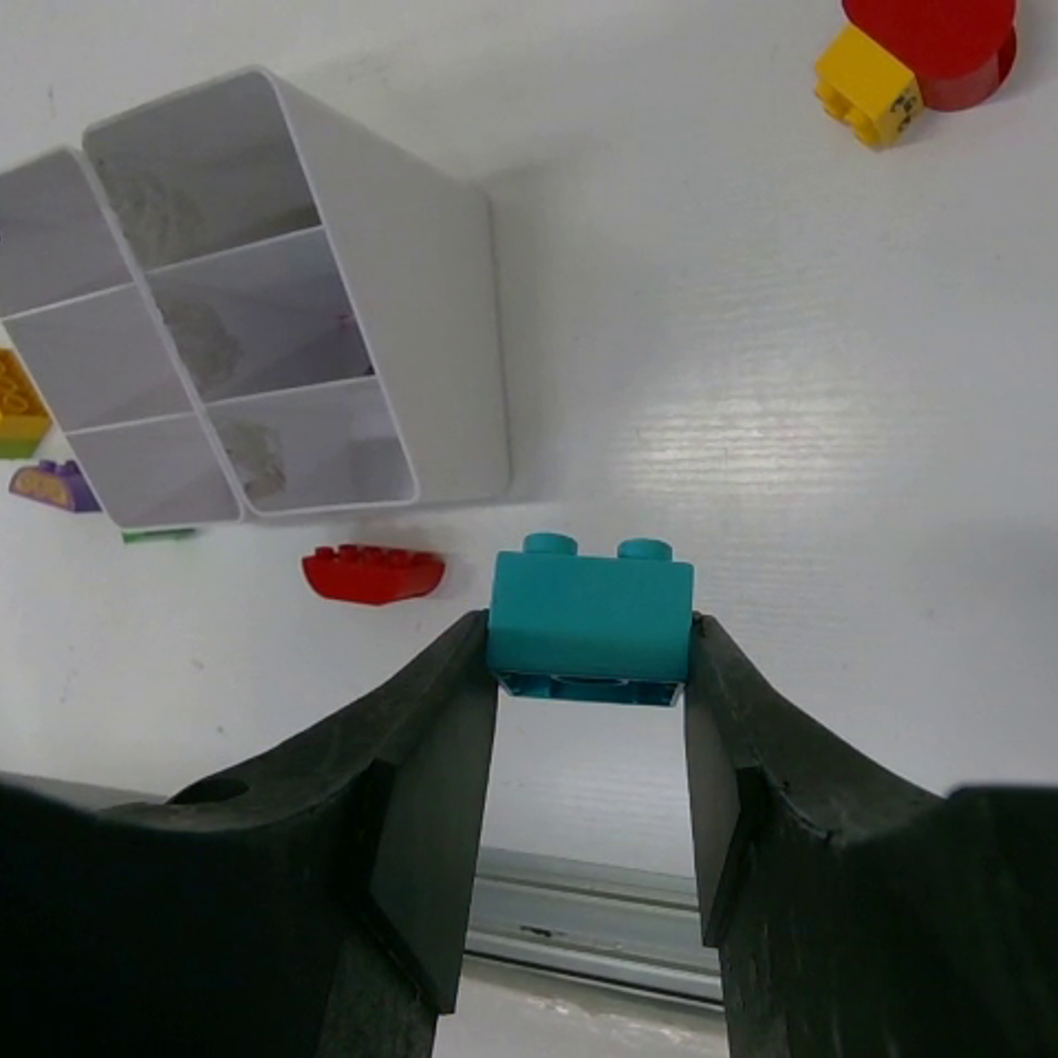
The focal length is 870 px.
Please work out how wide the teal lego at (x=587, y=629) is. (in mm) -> 31 mm
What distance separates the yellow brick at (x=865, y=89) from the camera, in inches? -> 11.7 in
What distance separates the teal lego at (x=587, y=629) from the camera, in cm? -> 13.4 cm
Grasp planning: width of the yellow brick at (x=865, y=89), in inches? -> 1.5 in
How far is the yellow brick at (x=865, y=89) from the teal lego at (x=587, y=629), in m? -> 0.249 m
